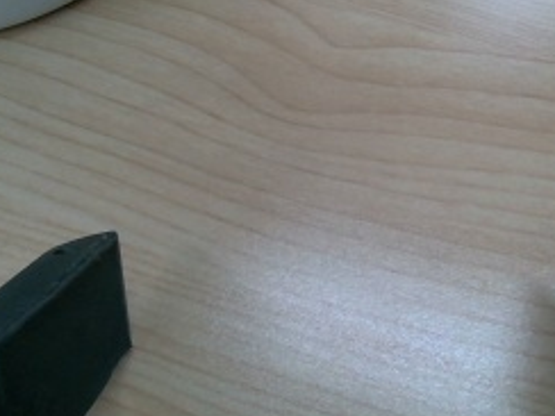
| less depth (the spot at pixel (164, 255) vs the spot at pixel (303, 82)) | The spot at pixel (164, 255) |
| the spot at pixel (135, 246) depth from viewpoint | 4.3 inches |
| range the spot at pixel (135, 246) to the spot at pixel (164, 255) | 0.3 inches |
